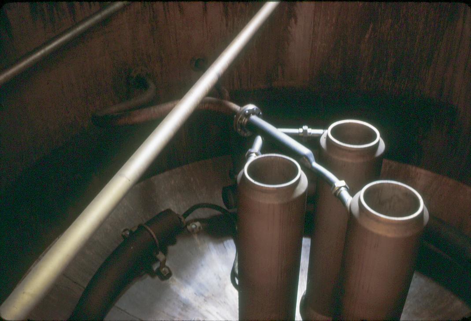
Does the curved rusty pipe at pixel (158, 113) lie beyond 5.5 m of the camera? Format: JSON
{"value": false}
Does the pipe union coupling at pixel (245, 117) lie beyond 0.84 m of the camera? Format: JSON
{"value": true}
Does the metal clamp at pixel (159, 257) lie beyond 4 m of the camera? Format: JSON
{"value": false}
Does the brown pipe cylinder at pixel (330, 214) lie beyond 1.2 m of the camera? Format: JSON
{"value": true}
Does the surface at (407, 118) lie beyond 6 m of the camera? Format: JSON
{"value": false}
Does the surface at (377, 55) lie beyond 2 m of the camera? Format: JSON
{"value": true}
